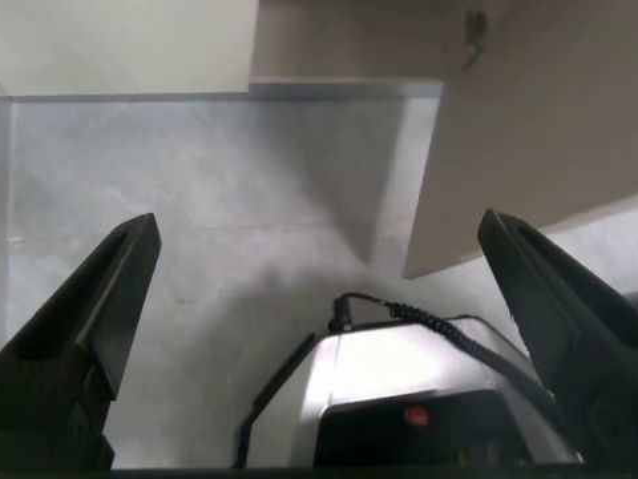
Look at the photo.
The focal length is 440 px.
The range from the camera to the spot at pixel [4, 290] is 69 cm.
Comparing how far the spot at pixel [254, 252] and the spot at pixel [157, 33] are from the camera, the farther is the spot at pixel [254, 252].
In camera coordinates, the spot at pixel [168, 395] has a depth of 72 cm.
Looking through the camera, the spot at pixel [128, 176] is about 77 cm away.
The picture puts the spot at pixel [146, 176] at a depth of 78 cm.
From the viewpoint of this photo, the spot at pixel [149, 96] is 78 cm away.
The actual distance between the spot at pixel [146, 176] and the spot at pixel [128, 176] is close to 3 cm.
